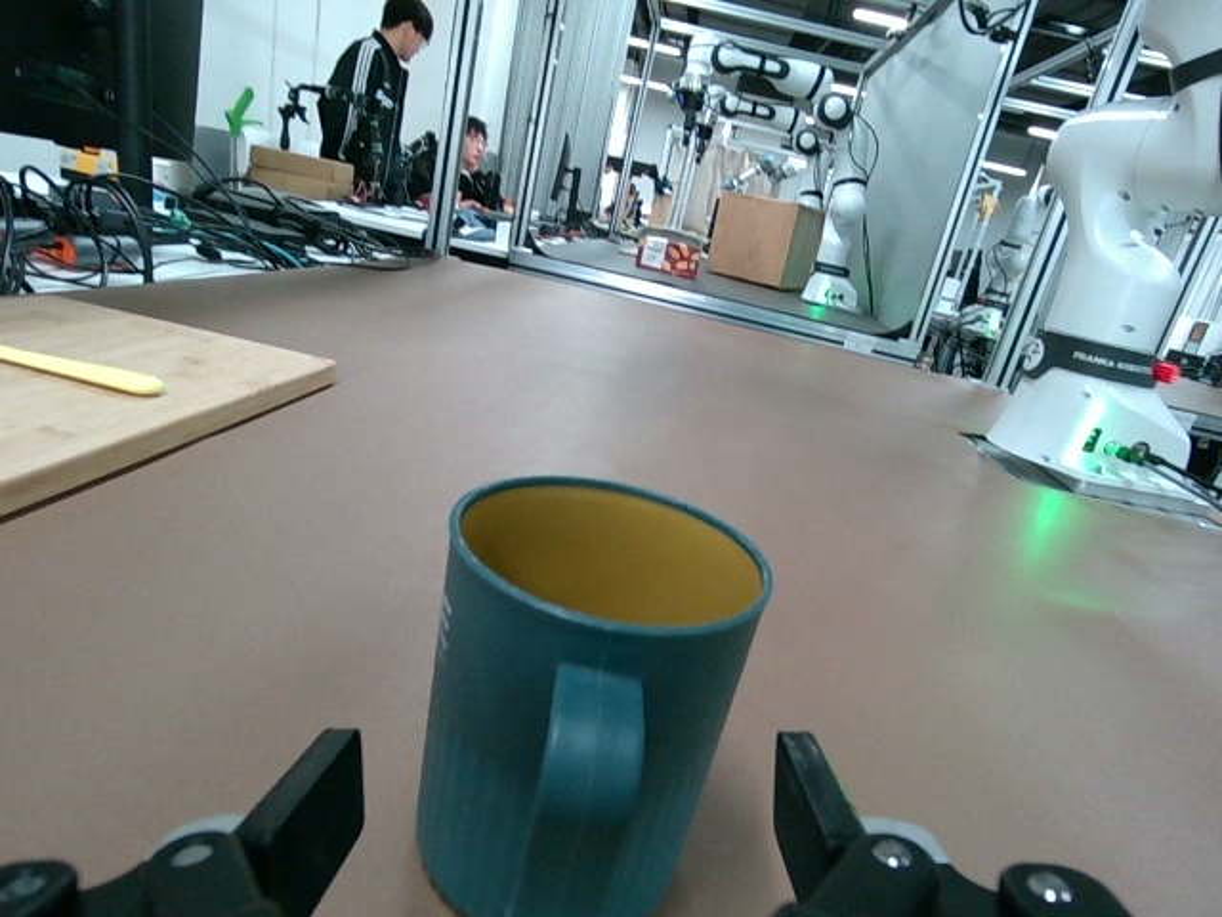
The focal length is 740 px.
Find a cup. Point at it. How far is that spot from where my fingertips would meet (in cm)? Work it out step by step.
Where the fingertips would meet: pixel (570, 746), depth: about 16.4 cm
Cup: pixel (589, 709), depth: about 14.2 cm
Ahead = object depth - fingertip depth = 14.2 - 16.4 = -2.2 cm
Right of the fingertips: about 0.5 cm
Down from the fingertips: about -1.6 cm
Distance = sqrt(ahead^2 + right^2 + down^2) = sqrt((-2.2)^2 + 0.5^2 + (-1.6)^2) = 2.8 cm
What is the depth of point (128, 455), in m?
0.366
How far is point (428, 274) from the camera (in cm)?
126.4
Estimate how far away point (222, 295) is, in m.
0.778
